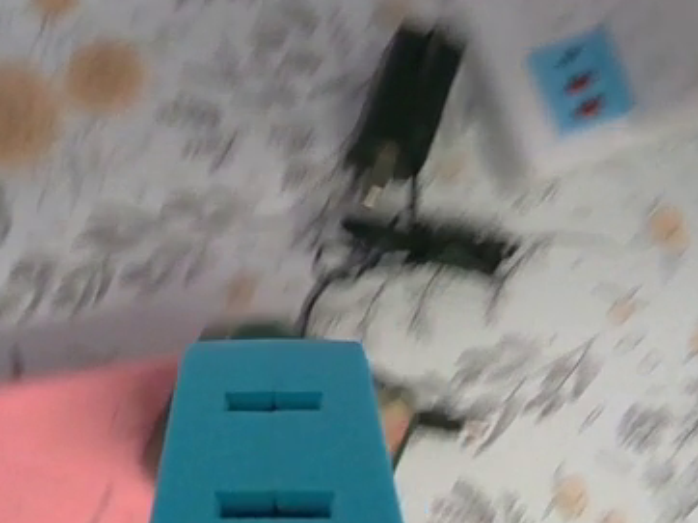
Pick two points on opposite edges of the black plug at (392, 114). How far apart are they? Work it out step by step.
Real span ≈ 2.6 cm
Edge pixels: (367, 104), (435, 131)
Span in the image = √((435 − 367)² + (131 − 104)²) = 73 px
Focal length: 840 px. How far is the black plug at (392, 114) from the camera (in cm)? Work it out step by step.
Depth = focal length × real span ÷ span in the image = 840 × 2.6 ÷ 73 = 29.9 cm
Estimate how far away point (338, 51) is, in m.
0.33
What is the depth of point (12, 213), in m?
0.31
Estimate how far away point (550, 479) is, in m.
0.32
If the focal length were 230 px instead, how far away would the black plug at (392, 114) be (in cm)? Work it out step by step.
Depth = focal length × real span ÷ span in the image = 230 × 2.6 ÷ 73 = 8.2 cm
